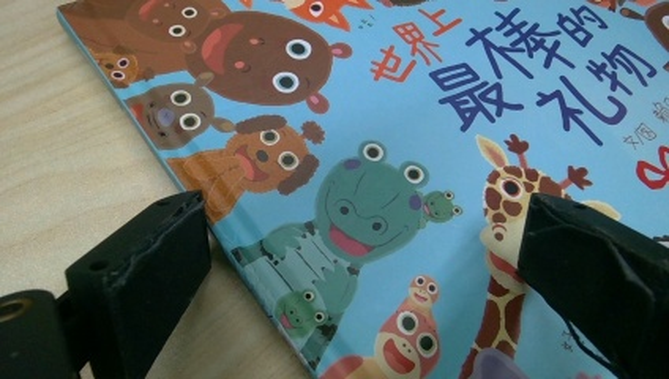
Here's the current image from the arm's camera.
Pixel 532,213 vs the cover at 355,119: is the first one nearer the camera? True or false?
True.
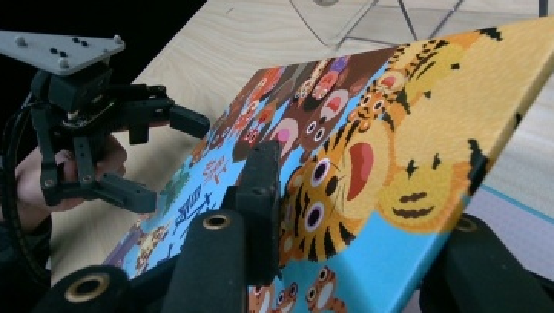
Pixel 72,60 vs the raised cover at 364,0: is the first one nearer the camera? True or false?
True.
